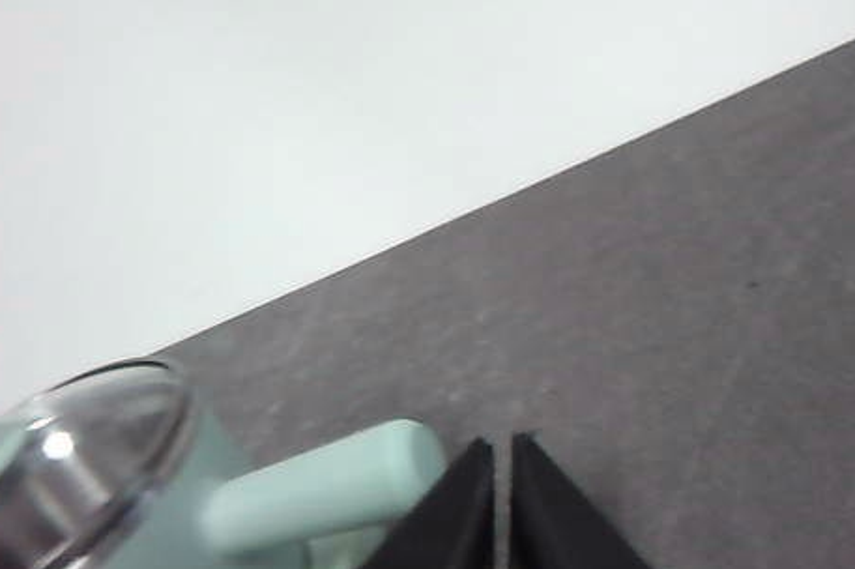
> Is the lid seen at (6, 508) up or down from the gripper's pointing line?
down
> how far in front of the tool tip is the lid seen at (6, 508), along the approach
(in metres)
0.141
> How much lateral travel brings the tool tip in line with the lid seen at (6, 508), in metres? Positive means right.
-0.172
